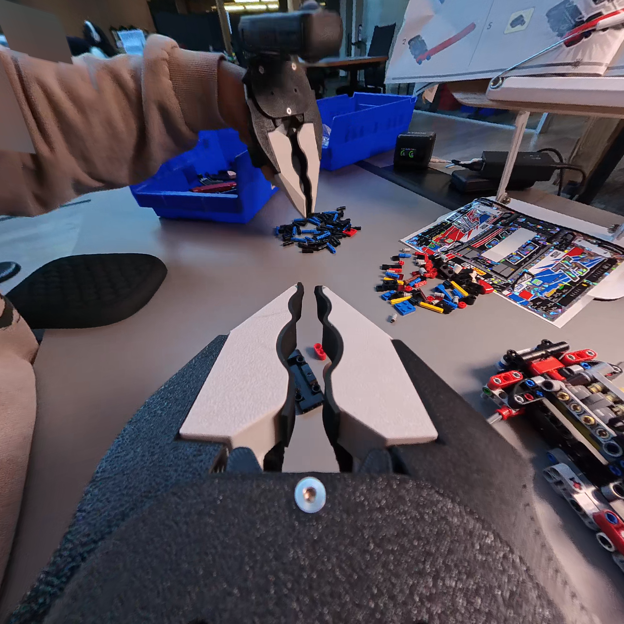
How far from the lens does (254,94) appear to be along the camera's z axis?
26.3 centimetres

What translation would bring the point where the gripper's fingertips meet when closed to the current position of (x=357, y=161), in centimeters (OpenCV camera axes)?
(10.8, -34.8, 47.6)

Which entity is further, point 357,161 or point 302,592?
point 357,161

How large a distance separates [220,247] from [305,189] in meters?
0.154

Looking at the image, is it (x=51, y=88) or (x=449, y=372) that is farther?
(x=51, y=88)

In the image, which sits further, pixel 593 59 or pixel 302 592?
pixel 593 59

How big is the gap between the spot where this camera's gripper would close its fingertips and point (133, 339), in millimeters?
229

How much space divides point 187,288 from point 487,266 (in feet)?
1.216

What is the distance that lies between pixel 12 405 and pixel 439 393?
30.5 centimetres

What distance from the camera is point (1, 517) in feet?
0.530

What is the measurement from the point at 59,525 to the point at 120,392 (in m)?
0.092

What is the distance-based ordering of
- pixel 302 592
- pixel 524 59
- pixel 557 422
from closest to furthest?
pixel 302 592
pixel 557 422
pixel 524 59

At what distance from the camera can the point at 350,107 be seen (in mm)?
752

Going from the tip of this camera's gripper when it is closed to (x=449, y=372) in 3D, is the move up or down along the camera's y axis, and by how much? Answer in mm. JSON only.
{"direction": "down", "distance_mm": 66}

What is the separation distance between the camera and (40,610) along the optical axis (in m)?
0.040

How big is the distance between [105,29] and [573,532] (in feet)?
25.337

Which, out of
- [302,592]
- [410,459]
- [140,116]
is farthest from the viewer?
[140,116]

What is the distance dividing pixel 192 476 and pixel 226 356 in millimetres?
37

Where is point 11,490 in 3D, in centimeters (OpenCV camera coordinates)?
(-19.9, 11.8, 17.3)

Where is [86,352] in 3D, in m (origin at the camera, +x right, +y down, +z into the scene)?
(-0.230, 0.041, 0.267)

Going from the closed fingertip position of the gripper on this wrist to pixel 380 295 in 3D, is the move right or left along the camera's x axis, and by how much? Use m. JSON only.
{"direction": "right", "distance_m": 0.078}

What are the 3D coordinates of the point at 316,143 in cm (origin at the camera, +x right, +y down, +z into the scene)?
(0.6, -20.6, 32.1)

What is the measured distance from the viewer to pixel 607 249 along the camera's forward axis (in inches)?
11.90

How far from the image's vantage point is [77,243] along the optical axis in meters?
0.433

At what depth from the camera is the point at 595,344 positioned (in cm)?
23.4

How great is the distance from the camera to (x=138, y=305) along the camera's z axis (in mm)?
304

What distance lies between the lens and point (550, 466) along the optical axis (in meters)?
0.170
